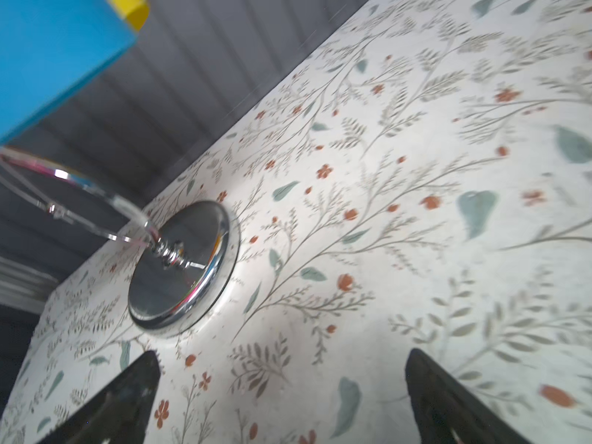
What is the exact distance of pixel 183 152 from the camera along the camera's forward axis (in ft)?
1.486

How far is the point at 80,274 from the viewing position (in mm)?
418

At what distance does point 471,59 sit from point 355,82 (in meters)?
0.111

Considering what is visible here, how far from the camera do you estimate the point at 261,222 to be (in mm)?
252

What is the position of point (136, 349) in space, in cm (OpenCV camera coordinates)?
(-16.3, 12.2, 24.4)

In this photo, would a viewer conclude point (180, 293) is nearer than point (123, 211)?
No

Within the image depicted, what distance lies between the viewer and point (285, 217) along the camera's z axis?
23.8 centimetres

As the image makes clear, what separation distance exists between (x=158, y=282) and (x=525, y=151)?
0.315m

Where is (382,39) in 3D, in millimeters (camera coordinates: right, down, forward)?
(107, -213, 319)

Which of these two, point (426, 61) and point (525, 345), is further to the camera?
point (426, 61)

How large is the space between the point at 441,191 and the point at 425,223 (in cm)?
2.6

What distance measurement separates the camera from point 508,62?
8.11 inches

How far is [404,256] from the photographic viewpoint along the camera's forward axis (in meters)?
0.165

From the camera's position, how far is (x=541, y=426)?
10.4 cm

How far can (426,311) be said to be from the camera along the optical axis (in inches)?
5.65

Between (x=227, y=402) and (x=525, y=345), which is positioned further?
(x=227, y=402)

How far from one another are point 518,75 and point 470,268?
151mm

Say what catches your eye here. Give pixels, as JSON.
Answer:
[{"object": "blue glass", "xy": [13, 65]}]
